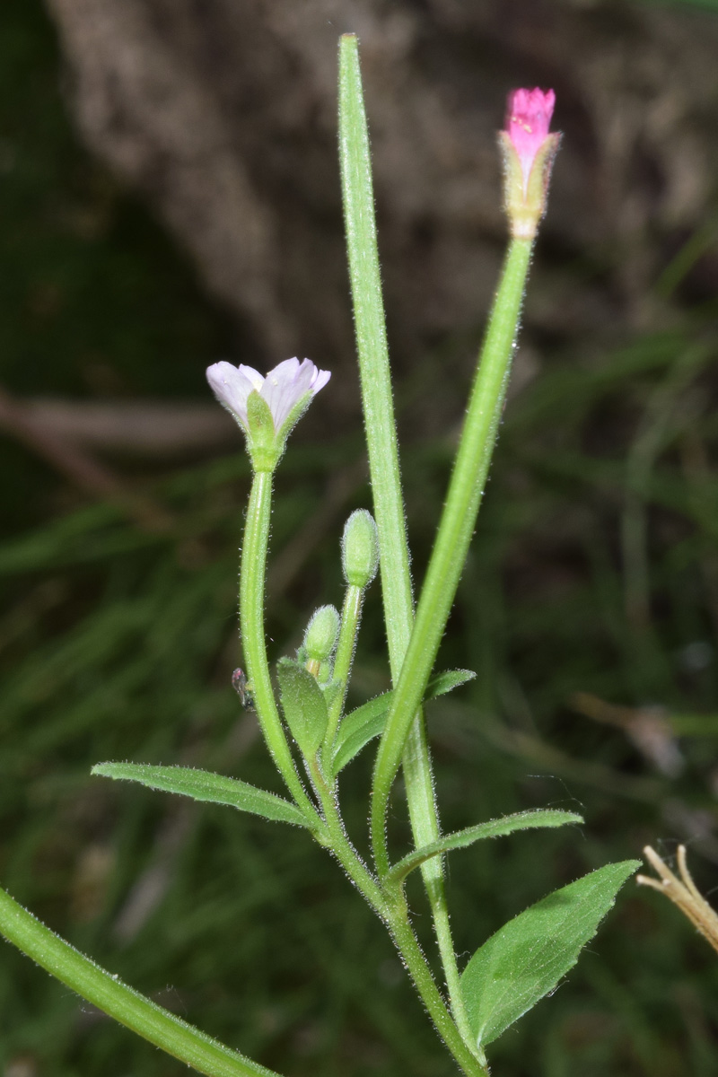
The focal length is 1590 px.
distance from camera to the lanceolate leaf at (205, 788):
0.090 m.
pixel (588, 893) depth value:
0.094 m.
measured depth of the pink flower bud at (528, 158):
0.081 m.
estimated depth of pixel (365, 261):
0.087 m.
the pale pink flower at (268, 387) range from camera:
0.096 m.
